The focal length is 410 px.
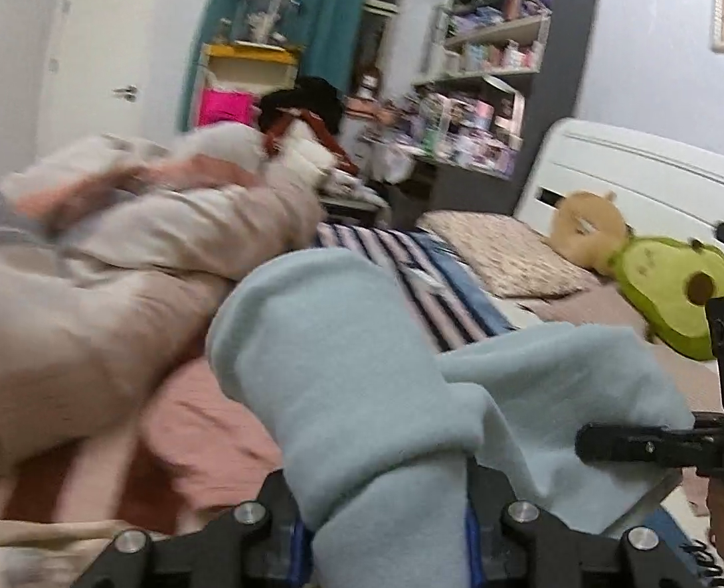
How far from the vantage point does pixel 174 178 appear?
0.663 metres

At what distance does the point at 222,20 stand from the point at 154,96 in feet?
2.450

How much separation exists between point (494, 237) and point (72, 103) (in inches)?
123.73

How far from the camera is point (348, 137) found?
2.993 metres

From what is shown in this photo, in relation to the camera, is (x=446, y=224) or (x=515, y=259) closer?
(x=515, y=259)

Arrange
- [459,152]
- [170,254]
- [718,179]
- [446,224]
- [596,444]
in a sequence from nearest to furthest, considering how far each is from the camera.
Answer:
1. [596,444]
2. [170,254]
3. [718,179]
4. [446,224]
5. [459,152]

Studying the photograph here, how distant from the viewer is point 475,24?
1.973 m

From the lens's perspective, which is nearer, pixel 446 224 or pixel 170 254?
pixel 170 254

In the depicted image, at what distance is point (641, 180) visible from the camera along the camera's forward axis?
105.9cm

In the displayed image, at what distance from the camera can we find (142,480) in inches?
13.43

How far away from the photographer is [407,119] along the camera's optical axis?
275.6 cm

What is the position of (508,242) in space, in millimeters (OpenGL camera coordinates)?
(498, 182, -1326)

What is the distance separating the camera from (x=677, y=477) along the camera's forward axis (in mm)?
175

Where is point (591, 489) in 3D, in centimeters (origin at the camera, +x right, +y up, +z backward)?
(11.9, -10.0, -16.9)

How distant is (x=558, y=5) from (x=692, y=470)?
1.810 metres

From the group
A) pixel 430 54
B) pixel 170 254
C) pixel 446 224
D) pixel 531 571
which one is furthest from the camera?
pixel 430 54

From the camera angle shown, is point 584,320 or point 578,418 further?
point 584,320

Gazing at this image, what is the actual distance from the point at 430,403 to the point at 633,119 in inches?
66.24

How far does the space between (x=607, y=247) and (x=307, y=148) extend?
1.448 meters

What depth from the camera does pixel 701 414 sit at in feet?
0.638

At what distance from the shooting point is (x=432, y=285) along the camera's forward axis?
1.009 m

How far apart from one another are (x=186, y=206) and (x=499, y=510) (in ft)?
2.158

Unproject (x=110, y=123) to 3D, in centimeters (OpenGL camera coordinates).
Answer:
(-190.8, 132.7, -246.6)
